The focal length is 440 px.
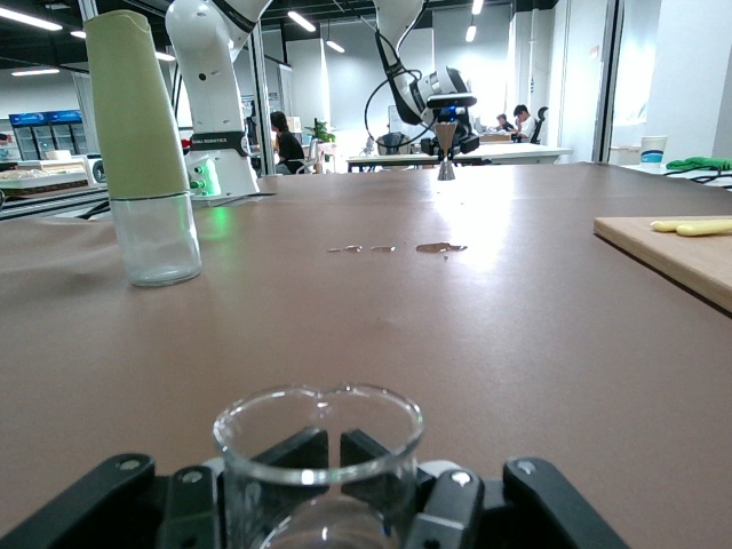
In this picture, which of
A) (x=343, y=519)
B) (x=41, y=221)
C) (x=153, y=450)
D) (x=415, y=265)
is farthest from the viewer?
(x=41, y=221)

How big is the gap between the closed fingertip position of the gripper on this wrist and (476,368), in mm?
107

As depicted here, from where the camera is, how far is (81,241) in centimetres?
61.7

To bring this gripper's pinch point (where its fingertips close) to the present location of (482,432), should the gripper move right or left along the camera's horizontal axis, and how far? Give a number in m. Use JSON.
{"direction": "right", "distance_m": 0.060}

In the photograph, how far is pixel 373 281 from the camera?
0.398 m

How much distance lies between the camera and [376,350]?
272 millimetres

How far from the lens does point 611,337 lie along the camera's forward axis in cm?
27.1

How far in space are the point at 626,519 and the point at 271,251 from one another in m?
0.450

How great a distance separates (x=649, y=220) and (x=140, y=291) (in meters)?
0.548

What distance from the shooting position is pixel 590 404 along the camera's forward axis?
208 millimetres

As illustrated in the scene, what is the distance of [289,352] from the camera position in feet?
0.898

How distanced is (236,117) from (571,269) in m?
0.801

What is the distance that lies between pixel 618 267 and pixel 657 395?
22.4 centimetres

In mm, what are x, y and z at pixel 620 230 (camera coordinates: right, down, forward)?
(264, -48, 462)

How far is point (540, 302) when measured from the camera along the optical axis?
0.332 meters

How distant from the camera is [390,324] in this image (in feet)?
1.013

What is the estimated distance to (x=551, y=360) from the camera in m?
0.248

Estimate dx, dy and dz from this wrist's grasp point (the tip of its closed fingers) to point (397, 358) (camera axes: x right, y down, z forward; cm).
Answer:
(2.7, -1.2, 9.7)

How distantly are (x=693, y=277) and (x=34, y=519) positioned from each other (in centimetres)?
39.6

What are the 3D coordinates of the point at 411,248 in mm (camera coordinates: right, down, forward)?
(48, -32, 505)

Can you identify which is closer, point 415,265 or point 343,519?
point 343,519

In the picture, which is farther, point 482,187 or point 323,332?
point 482,187

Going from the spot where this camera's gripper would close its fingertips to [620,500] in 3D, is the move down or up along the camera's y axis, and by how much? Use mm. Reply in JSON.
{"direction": "down", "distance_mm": 18}

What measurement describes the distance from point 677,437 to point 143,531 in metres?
0.198

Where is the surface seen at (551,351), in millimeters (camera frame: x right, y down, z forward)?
(107, 44, 259)

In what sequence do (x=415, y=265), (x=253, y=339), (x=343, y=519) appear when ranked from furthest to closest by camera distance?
(x=415, y=265) > (x=253, y=339) > (x=343, y=519)
